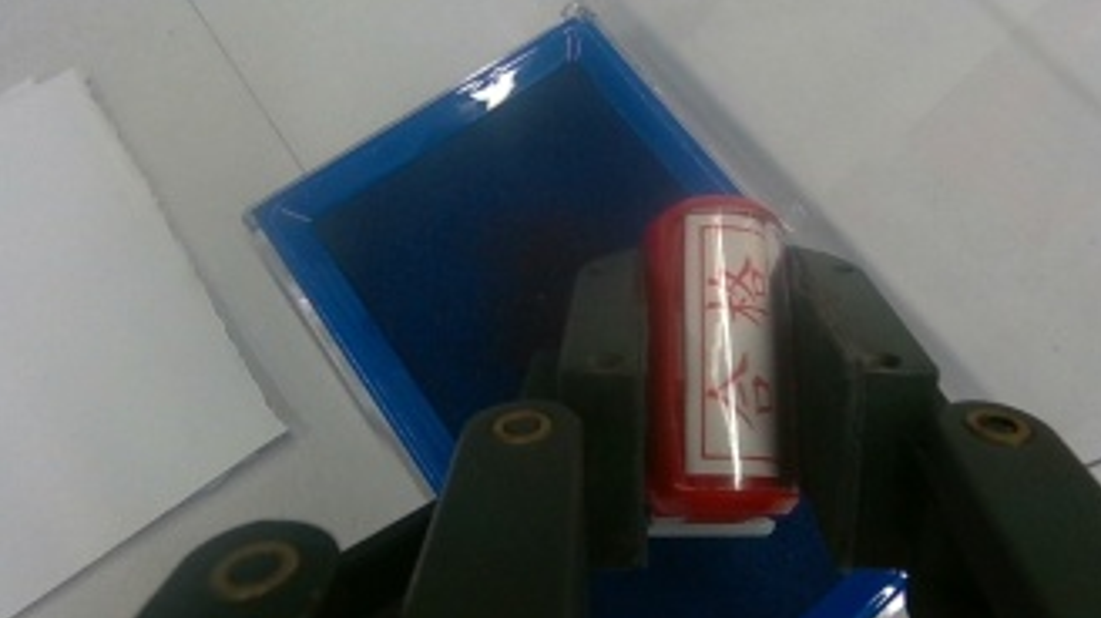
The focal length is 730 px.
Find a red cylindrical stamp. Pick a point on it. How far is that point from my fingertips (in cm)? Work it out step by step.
Where the fingertips would meet: at (707, 327), depth ≈ 11.2 cm
Red cylindrical stamp: at (716, 314), depth ≈ 9.4 cm
Forward = object depth − fingertip depth = 9.4 − 11.2 = -1.8 cm
Right of the fingertips ≈ 0.0 cm
Down from the fingertips ≈ -0.3 cm
Distance = √(forward² + right² + down²) = √((-1.8)² + 0.0² + (-0.3)²) = 1.8 cm
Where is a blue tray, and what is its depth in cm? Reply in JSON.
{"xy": [434, 233], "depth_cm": 14.6}
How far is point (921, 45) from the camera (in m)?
0.186
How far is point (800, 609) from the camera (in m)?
0.126
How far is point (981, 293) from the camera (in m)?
0.164
